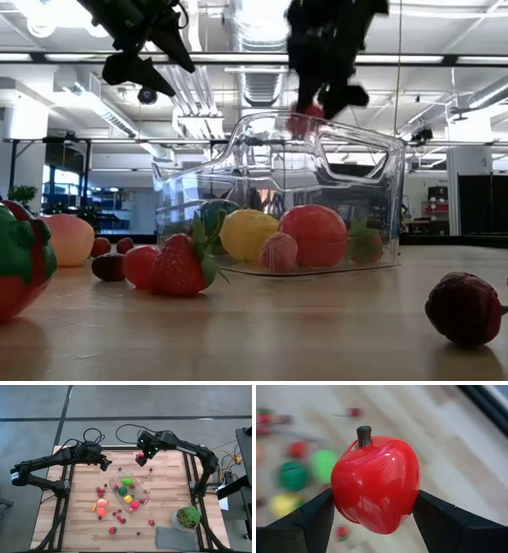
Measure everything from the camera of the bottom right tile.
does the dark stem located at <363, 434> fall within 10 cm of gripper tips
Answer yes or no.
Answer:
yes
